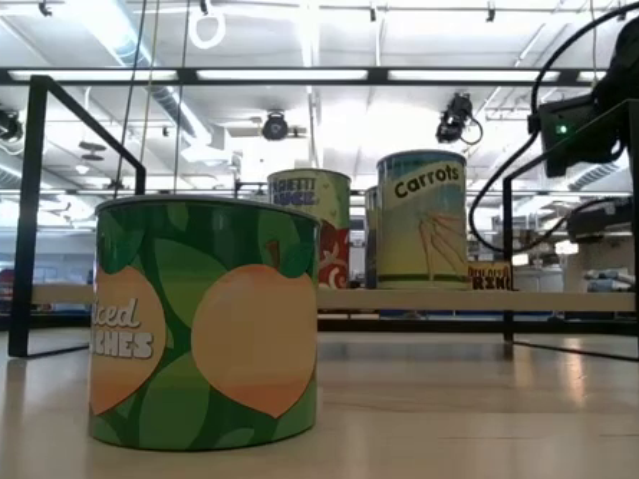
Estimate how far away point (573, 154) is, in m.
0.47
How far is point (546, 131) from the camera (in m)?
0.47
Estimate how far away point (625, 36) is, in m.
0.45
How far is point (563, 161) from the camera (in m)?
0.48
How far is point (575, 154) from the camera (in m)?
0.47
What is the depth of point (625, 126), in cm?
45.7
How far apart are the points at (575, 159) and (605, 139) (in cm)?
3.2
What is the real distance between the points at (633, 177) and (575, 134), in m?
0.07
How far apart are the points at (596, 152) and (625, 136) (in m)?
0.03
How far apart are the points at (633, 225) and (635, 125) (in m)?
0.10
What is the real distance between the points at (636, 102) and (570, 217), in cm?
12.7
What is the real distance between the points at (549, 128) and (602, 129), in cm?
4.6
